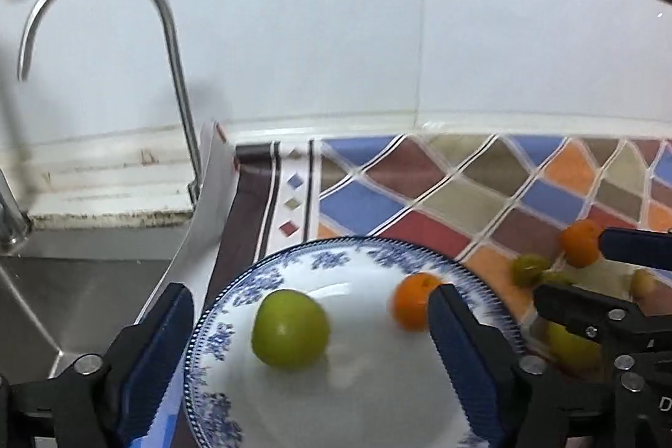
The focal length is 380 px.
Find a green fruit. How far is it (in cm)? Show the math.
Pixel: (292, 329)
Opposite edges: (254, 322), (328, 337)
Apparent span = sqrt((328 - 254)^2 + (337 - 322)^2) = 76 px
Real span: about 4.5 cm
Distance = focal length * real span / apparent span = 380 * 4.5 / 76 = 22.5 cm
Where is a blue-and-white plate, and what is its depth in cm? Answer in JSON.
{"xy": [357, 440], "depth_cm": 17.9}
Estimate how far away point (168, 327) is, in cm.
9.1
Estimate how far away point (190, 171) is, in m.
0.415
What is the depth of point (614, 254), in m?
0.156
